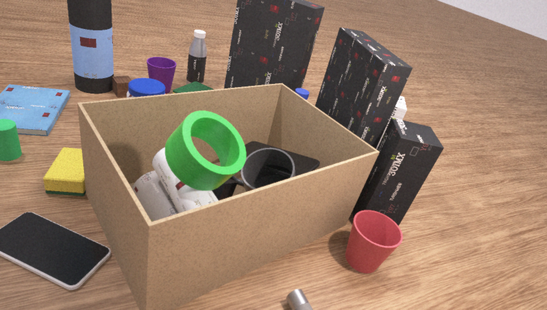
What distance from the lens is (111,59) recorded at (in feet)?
2.79

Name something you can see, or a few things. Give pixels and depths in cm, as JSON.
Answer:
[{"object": "sponge", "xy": [66, 174], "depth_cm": 56.8}, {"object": "box", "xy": [272, 42], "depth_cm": 82.5}, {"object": "cube", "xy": [120, 85], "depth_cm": 85.4}]

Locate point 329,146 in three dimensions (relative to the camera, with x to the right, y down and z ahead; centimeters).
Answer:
(10.4, -1.6, 64.8)

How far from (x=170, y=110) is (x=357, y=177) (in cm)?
32.9

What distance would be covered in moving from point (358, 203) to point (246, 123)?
0.27 m

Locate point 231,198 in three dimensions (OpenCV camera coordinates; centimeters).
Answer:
(-4.7, 5.0, 40.1)

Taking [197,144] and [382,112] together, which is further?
[197,144]

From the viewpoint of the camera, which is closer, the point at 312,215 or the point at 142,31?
the point at 312,215

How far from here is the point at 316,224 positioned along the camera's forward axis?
57.9 centimetres

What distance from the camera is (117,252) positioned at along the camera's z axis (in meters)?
0.48

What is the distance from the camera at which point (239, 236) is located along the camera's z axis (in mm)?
455

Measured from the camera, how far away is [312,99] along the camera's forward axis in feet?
3.70

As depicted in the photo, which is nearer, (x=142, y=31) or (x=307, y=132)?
(x=307, y=132)

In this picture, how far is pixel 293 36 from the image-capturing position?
79.4 cm

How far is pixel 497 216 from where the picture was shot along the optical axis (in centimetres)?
80.2

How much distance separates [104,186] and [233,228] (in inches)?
7.25

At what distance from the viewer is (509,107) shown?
152.9 cm

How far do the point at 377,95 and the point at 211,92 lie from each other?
0.28 meters
